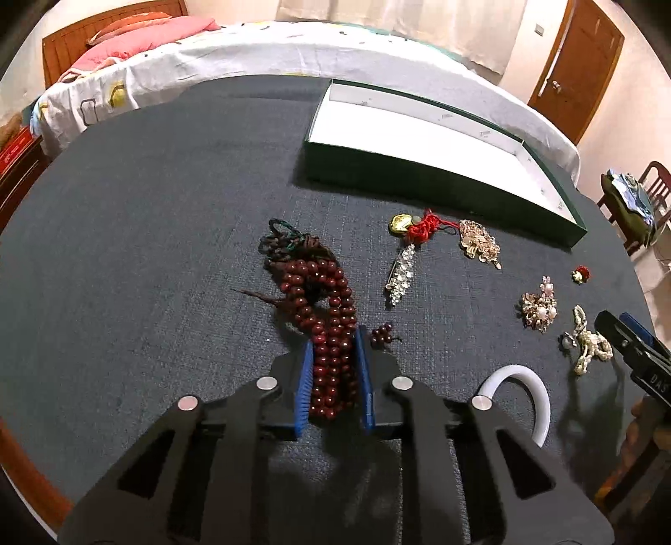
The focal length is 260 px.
Tell me the distance from the viewpoint to the spot at pixel (x=211, y=362).
=> roughly 11.3cm
Tell me the distance from the viewpoint to the spot at pixel (x=334, y=223).
=> roughly 17.5cm
Tell me the distance from the viewpoint to the spot at pixel (x=359, y=362).
=> roughly 8.9cm
Tell me the distance from the viewpoint to the spot at pixel (x=185, y=309).
=> roughly 12.5cm
Tell me the distance from the viewpoint to the spot at pixel (x=465, y=267).
=> roughly 17.2cm
Tell me the distance from the viewpoint to the spot at pixel (x=518, y=166).
=> roughly 31.0cm
